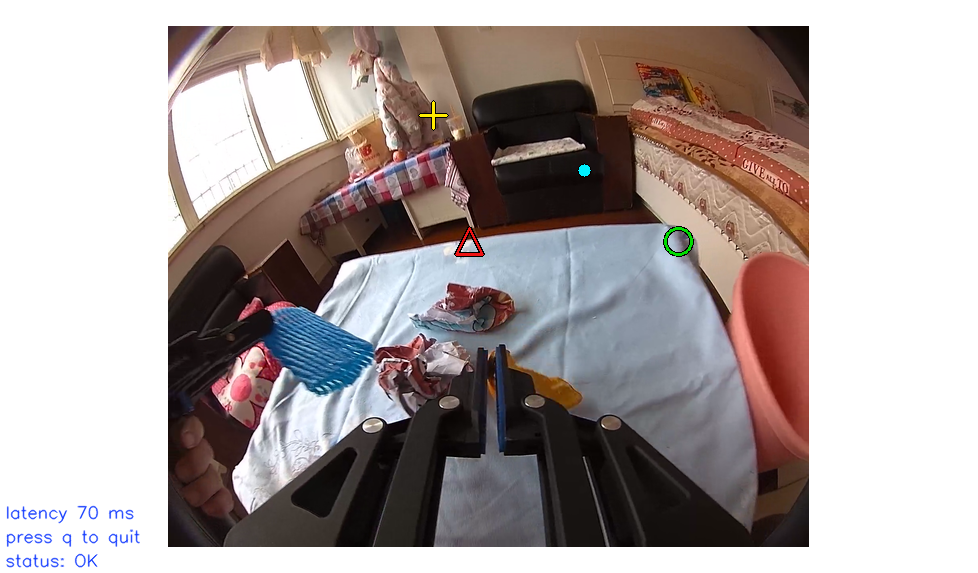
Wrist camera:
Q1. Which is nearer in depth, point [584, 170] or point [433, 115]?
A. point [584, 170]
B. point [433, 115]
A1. A

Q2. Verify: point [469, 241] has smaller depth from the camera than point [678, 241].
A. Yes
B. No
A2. B

